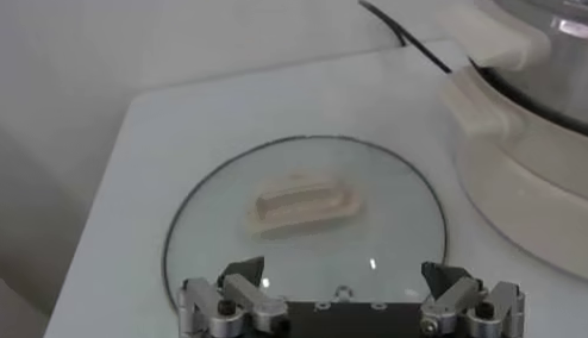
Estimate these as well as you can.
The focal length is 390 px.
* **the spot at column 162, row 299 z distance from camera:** 36.3 cm
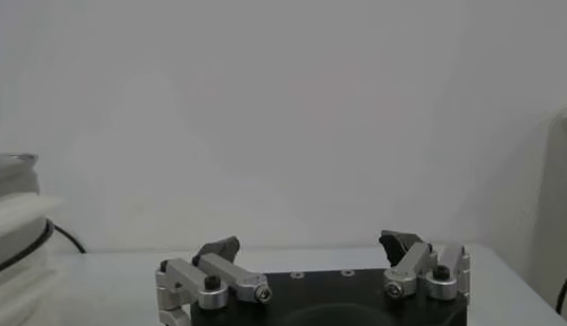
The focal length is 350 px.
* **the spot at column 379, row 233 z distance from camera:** 62.4 cm
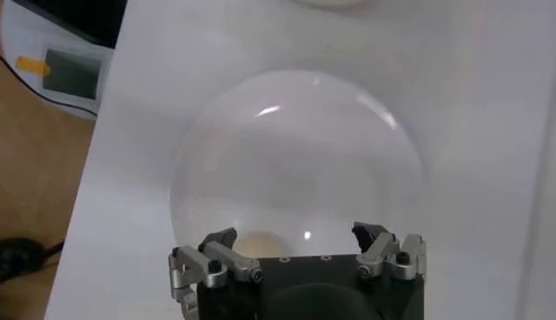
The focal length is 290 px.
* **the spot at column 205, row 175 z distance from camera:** 35.5 cm
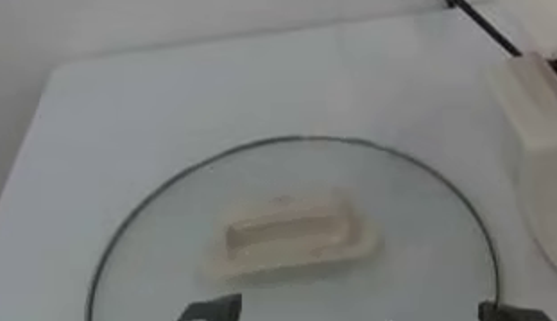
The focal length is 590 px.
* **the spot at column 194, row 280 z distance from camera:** 41.6 cm
